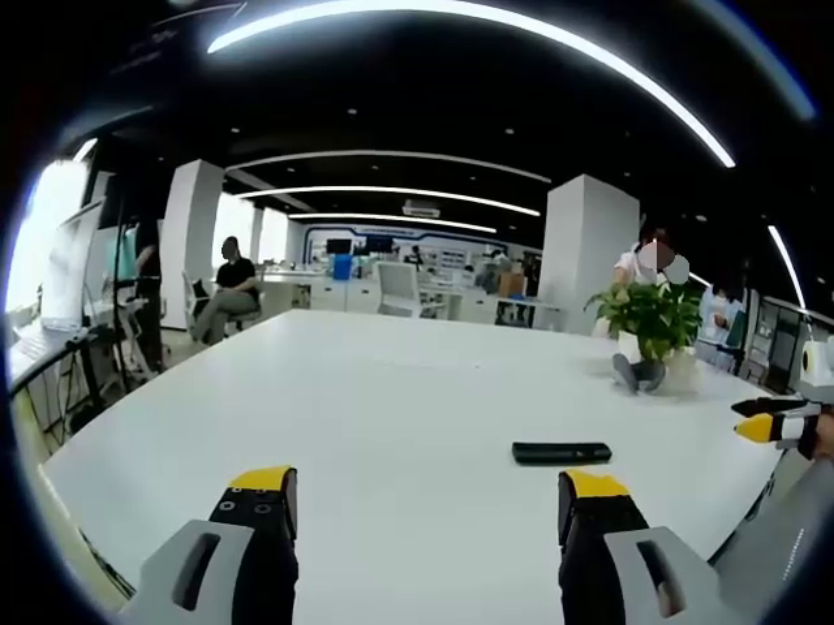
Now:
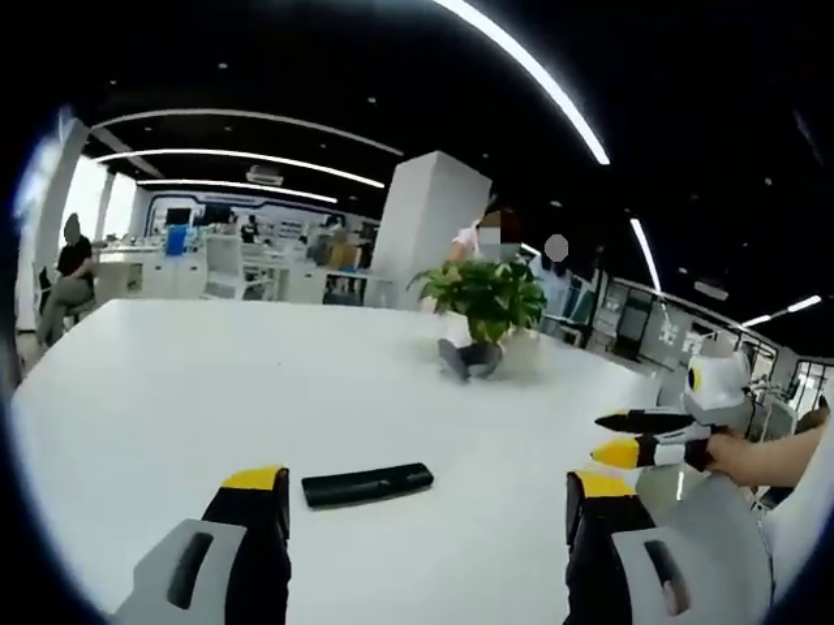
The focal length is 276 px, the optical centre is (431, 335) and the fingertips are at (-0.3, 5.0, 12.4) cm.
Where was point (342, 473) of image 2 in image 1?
[545, 443]
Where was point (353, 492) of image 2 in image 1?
[553, 457]
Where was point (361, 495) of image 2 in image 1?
[557, 459]
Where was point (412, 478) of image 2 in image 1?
[597, 453]
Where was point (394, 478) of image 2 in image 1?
[583, 451]
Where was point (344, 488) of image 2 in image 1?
[546, 453]
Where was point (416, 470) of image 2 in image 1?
[600, 447]
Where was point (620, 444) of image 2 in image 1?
[759, 418]
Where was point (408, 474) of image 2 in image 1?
[595, 449]
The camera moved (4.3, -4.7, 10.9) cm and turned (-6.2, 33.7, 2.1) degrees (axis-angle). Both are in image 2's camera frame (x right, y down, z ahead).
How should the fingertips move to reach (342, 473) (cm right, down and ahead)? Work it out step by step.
Match in image 1: (545, 443)
Lens distortion: too large to triangulate
Estimated depth ≈ 28.5 cm
Right of the camera ≈ -10.4 cm
Down from the camera ≈ 16.3 cm
From the fingertips = (right, down, depth) − fingertips = (-10.4, 16.3, 28.5) − (-0.3, 5.0, 12.4) = (-10.1, 11.3, 16.1) cm
Between the fingers? no
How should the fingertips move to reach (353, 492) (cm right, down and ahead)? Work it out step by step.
Match in image 1: (553, 457)
Lens distortion: too large to triangulate
Estimated depth ≈ 24.8 cm
Right of the camera ≈ -8.1 cm
Down from the camera ≈ 16.6 cm
From the fingertips = (right, down, depth) − fingertips = (-8.1, 16.6, 24.8) − (-0.3, 5.0, 12.4) = (-7.8, 11.6, 12.4) cm
Between the fingers? no
